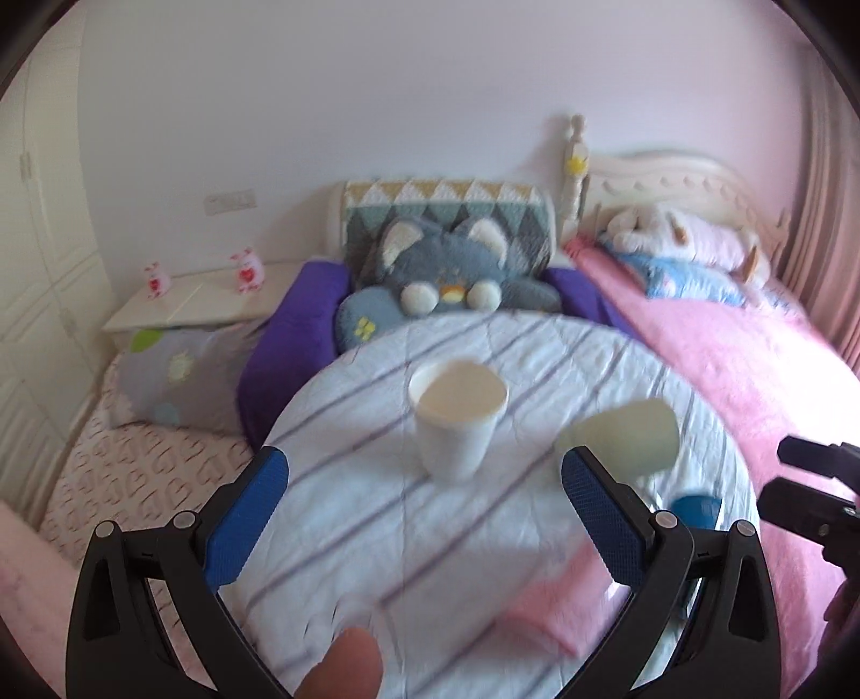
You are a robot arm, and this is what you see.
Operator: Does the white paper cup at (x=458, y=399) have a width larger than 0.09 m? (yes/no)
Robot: No.
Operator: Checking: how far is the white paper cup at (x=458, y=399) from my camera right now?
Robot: About 0.255 m.
